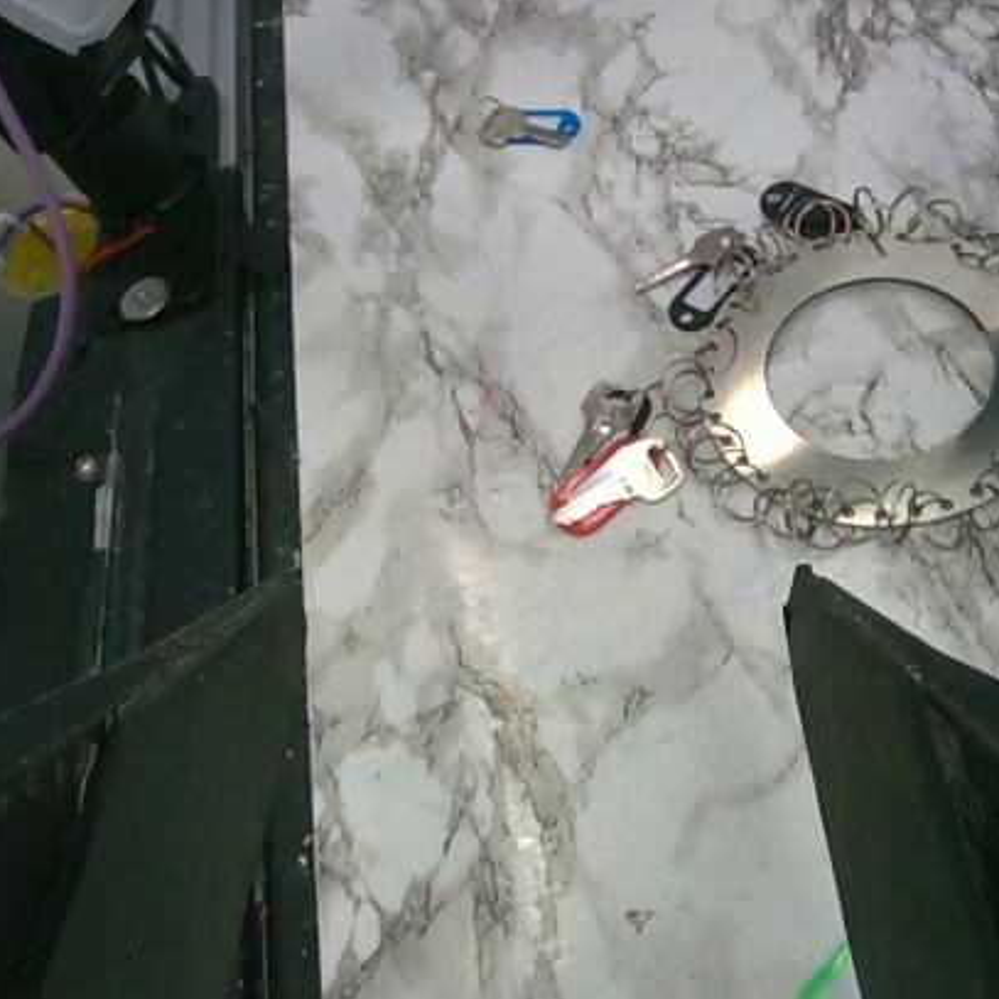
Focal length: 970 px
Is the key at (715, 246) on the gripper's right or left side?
right
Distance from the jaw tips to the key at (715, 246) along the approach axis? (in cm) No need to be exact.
27
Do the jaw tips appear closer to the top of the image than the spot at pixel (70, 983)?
yes
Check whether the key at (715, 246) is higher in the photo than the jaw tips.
yes
